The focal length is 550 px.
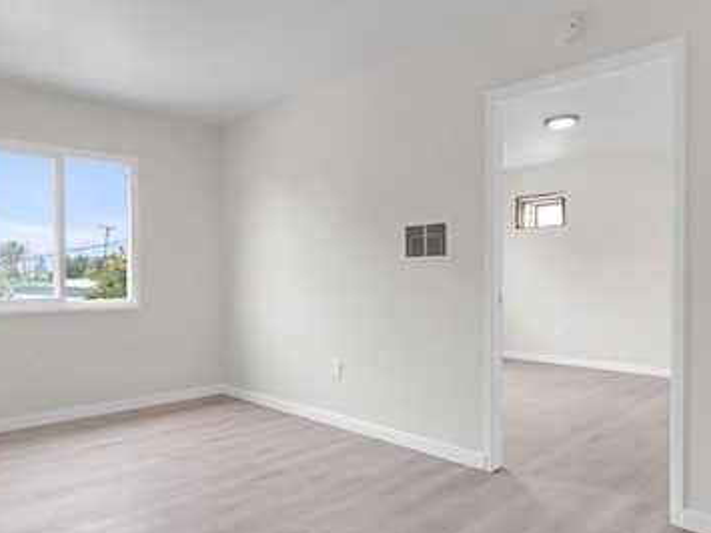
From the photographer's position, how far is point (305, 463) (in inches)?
128

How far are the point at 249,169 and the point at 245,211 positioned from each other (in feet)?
1.23

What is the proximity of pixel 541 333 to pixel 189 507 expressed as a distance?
5996 millimetres

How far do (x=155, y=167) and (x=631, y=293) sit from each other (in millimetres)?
5553

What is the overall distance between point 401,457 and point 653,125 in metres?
4.17

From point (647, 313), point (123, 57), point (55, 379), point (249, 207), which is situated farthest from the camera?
point (647, 313)

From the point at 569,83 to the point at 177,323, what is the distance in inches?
141

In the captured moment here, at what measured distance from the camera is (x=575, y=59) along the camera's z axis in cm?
294

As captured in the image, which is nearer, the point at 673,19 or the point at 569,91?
the point at 673,19

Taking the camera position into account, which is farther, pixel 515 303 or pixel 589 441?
pixel 515 303

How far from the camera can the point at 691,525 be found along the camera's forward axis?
254 cm

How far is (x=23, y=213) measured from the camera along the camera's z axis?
395 centimetres

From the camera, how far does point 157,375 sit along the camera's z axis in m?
4.65

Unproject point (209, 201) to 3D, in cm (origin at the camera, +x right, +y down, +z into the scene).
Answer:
(-140, -60, 507)

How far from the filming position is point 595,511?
8.97ft

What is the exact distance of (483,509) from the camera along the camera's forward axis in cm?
271

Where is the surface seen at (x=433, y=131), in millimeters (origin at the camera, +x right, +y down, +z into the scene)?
(464, -839, 3543)

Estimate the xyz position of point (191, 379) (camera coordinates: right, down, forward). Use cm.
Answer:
(-153, 105, 490)

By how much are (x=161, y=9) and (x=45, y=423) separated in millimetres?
3091

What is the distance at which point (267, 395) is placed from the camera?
469 centimetres

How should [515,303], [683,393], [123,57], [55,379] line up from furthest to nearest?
[515,303] → [55,379] → [123,57] → [683,393]

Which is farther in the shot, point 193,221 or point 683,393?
point 193,221

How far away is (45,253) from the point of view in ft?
13.4
